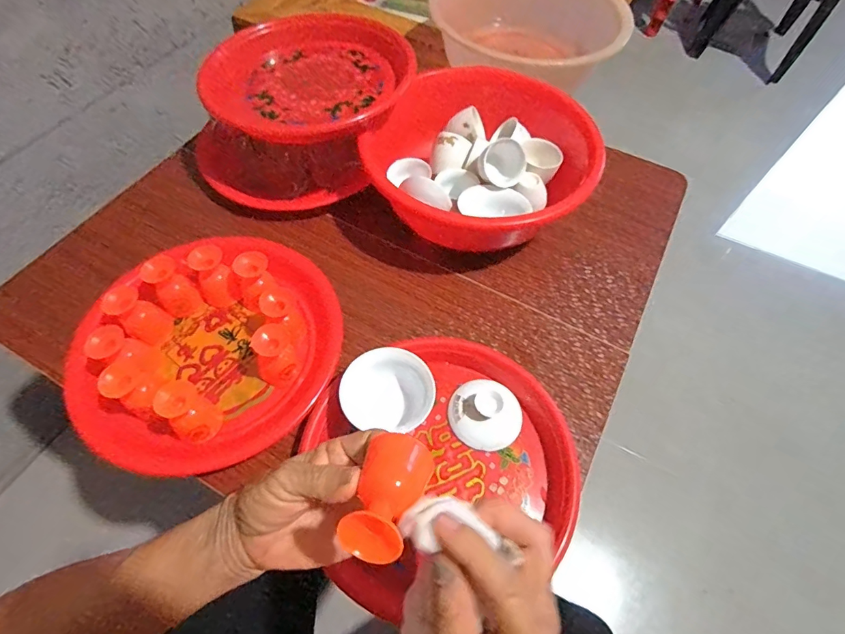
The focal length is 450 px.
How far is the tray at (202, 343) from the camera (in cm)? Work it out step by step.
Edge pixels: (64, 360), (339, 360)
True span ~ 27.6 cm
Span in pixels = 339 - 64 = 275 px
Depth = focal length * true span / span in pixels = 450 * 27.6 / 275 = 45.2 cm
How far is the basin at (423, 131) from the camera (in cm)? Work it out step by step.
Edge pixels: (359, 156), (605, 156)
True span ~ 31.1 cm
Span in pixels = 605 - 359 = 246 px
Depth = focal length * true span / span in pixels = 450 * 31.1 / 246 = 56.9 cm
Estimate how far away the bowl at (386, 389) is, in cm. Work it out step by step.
Edge pixels: (338, 389), (436, 389)
True span ~ 9.2 cm
Span in pixels = 436 - 338 = 98 px
Depth = focal length * true span / span in pixels = 450 * 9.2 / 98 = 42.2 cm
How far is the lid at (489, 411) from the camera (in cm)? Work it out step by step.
Edge pixels: (447, 415), (522, 415)
True span ~ 7.3 cm
Span in pixels = 522 - 447 = 75 px
Depth = focal length * true span / span in pixels = 450 * 7.3 / 75 = 43.8 cm
